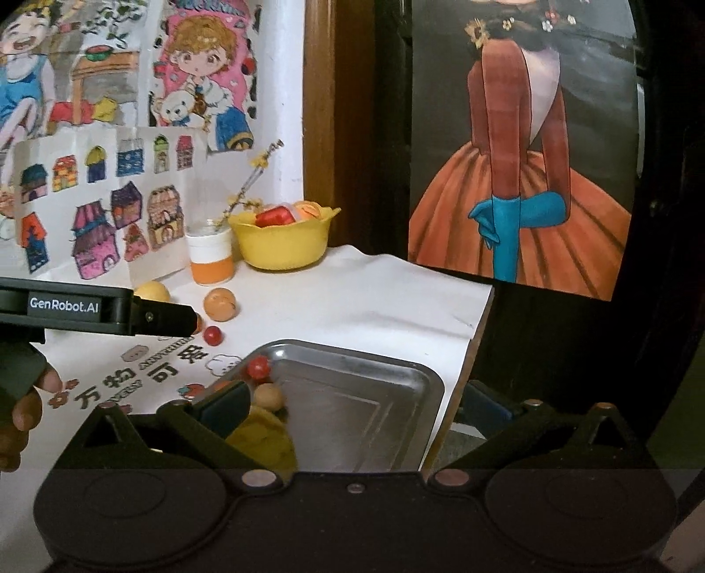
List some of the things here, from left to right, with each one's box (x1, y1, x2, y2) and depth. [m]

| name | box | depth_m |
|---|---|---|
| yellow fruit | [134, 281, 171, 302] | 0.418 |
| cartoon poster | [149, 0, 261, 152] | 0.441 |
| orange and white cup | [186, 223, 235, 286] | 0.527 |
| small red ball | [203, 325, 223, 346] | 0.372 |
| small brown ball | [203, 288, 237, 322] | 0.416 |
| metal tray | [210, 340, 444, 473] | 0.282 |
| yellow flower twig | [212, 140, 284, 229] | 0.513 |
| yellow bowl | [228, 207, 341, 271] | 0.559 |
| red fruit | [247, 356, 271, 381] | 0.314 |
| small brown ball | [253, 383, 285, 413] | 0.270 |
| red fruit | [255, 205, 296, 227] | 0.549 |
| cartoon poster | [408, 0, 639, 300] | 0.644 |

